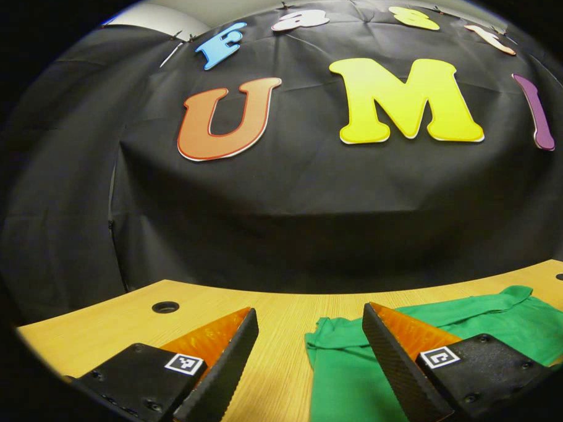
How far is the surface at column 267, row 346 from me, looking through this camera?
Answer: 7.9 in
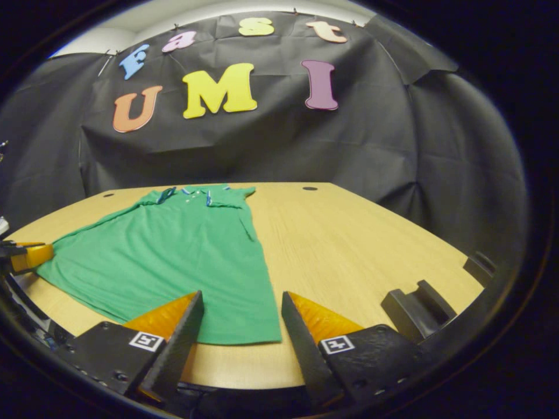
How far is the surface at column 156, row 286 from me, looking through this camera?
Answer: 6.6 in
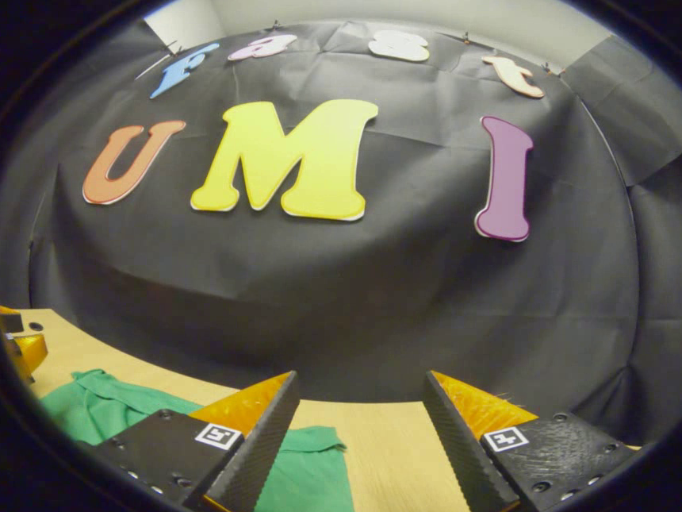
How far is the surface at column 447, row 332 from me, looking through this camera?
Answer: 16.1 in
